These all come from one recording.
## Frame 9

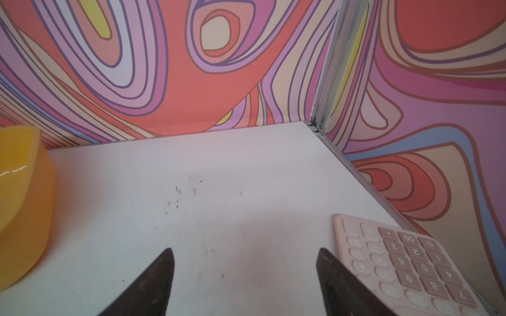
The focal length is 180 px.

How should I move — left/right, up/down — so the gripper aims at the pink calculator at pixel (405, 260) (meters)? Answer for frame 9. right by 0.175, down by 0.092
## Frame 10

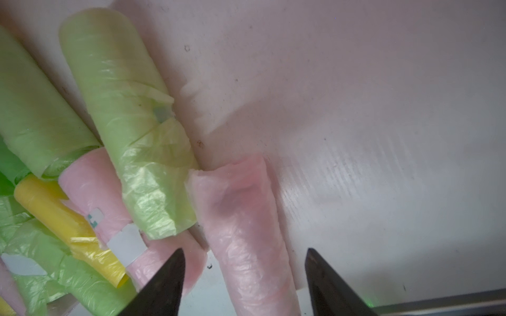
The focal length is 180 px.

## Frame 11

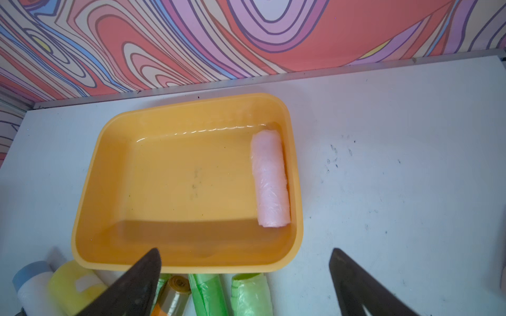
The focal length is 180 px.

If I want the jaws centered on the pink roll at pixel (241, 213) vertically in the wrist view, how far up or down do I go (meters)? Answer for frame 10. up by 0.004
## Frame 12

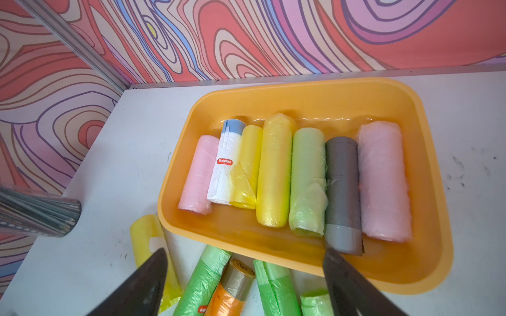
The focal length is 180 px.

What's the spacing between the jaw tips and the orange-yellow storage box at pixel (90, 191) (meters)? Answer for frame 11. 0.345
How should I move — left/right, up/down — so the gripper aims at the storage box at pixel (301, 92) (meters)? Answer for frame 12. right by 0.093, up by 0.046
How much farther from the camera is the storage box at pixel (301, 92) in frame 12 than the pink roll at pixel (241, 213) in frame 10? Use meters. 0.179
